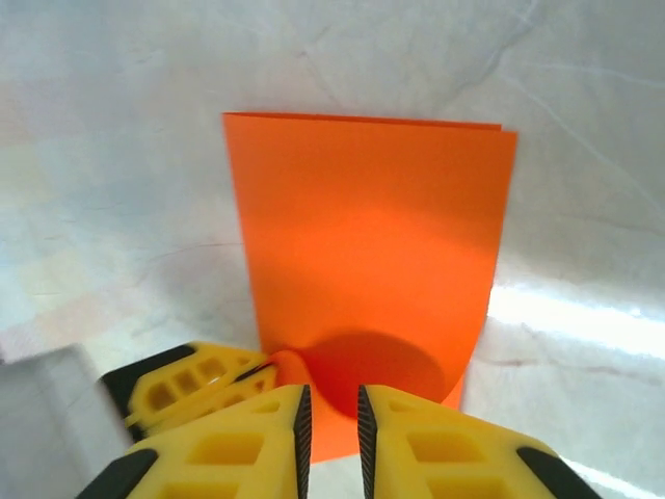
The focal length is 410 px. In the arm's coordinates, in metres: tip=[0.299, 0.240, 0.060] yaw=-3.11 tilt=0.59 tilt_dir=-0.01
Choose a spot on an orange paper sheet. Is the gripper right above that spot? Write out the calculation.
Orange paper sheet: pixel (372, 215)
Going straight down, the gripper lands at: (422, 303)
Error right in the image ≈ -0.018 m
Error up in the image ≈ 0.027 m
Image right, in the arm's axes = (cos(yaw), sin(yaw)) = (cos(-3.11), sin(-3.11)) = (-1.000, -0.032)
Image up, in the arm's axes = (-sin(yaw), cos(yaw)) = (0.032, -1.000)
Move = error right · image right + error up · image up = -0.018 · (-1.000, -0.032) + 0.027 · (0.032, -1.000) = (0.019, -0.026) m
Goal = tip + move = (0.299, 0.240) + (0.019, -0.026) = (0.318, 0.214) m
Length of the move = √(0.019² + (-0.026)²) = 0.032 m
Lined up (within 0.02 m)? 0.032 ≥ 0.02, so no
